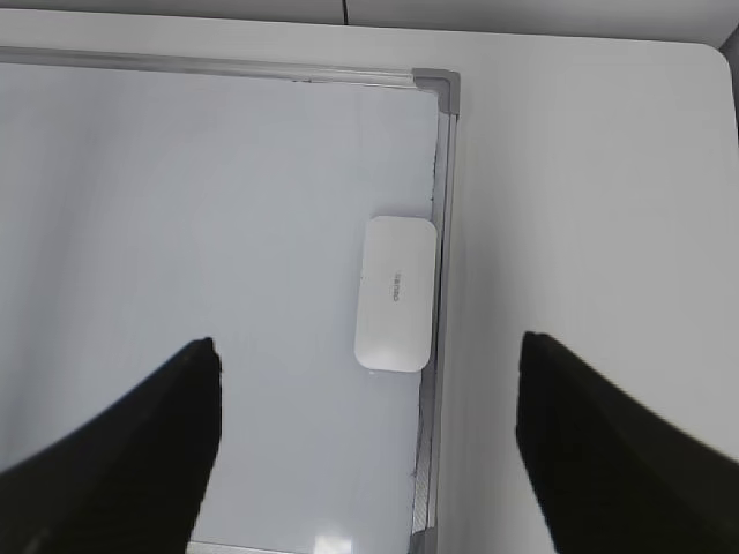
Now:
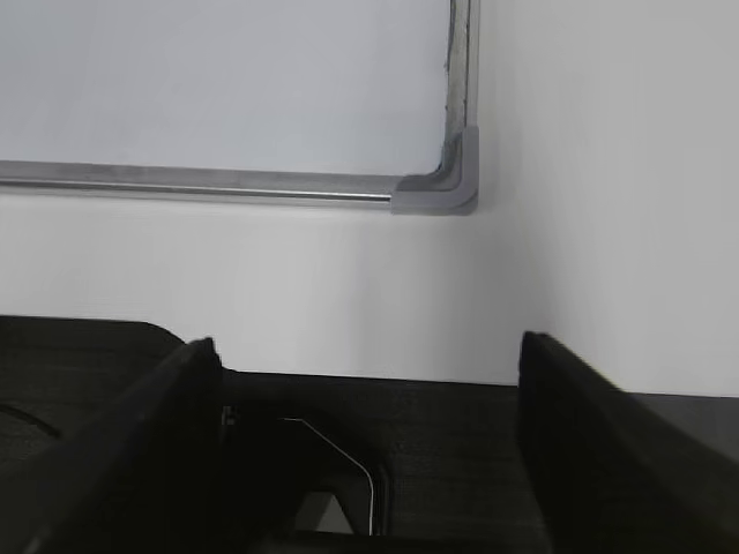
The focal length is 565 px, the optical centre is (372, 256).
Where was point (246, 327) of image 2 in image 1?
out of view
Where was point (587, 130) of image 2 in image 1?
[515, 529]
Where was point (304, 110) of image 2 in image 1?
[309, 500]
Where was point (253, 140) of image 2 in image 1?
[270, 524]
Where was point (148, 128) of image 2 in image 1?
hidden
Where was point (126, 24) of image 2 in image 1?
hidden
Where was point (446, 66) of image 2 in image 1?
[414, 474]
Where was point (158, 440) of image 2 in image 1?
on the gripper
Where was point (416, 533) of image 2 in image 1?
out of view
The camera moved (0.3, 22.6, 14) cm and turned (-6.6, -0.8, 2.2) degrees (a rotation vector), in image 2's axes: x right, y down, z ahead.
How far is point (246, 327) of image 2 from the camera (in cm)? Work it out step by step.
Match in image 1: out of view, so can't triangulate
Depth ≈ 31.0 cm
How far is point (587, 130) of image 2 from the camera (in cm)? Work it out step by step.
Match in image 1: (515, 529)
Lens distortion: small
With the camera's turn undone = (515, 529) rotated by (6.6, 0.8, -2.2) degrees = (525, 448)
Parallax in y = 448 − 130 = 318 px
Pixels from centre = 448 − 256 = 192 px
Depth = (focal length × move down − pixels from centre × move ahead) / parallax = (565 × 22.6 − 192 × 14) / 318 = (12769 − 2688) / 318 = 10081 / 318 = 31.7 cm
